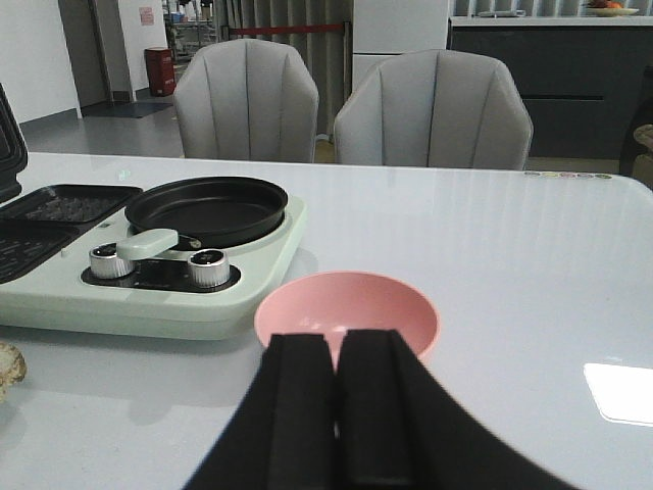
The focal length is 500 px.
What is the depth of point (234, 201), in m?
0.585
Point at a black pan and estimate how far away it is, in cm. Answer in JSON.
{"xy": [214, 211], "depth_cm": 55.8}
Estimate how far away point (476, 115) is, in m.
1.260
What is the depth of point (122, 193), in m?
0.614
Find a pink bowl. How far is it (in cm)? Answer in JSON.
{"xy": [330, 303], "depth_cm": 41.4}
